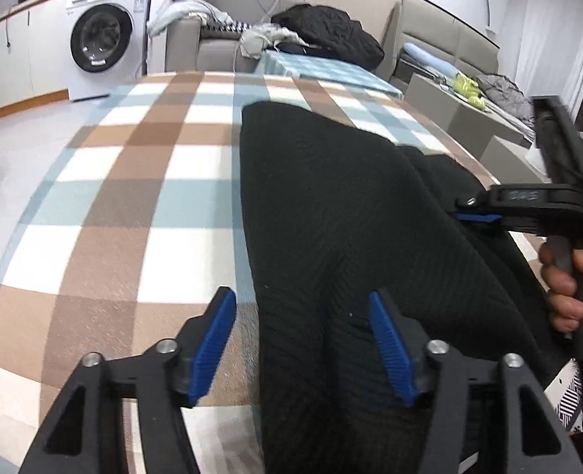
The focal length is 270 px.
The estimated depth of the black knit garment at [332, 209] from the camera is 0.21 m.
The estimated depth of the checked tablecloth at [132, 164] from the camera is 0.26 m.
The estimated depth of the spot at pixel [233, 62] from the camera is 1.41 m.
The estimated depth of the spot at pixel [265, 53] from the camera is 1.31 m.
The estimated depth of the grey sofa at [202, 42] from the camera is 1.33 m.
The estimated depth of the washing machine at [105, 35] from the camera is 1.22 m.
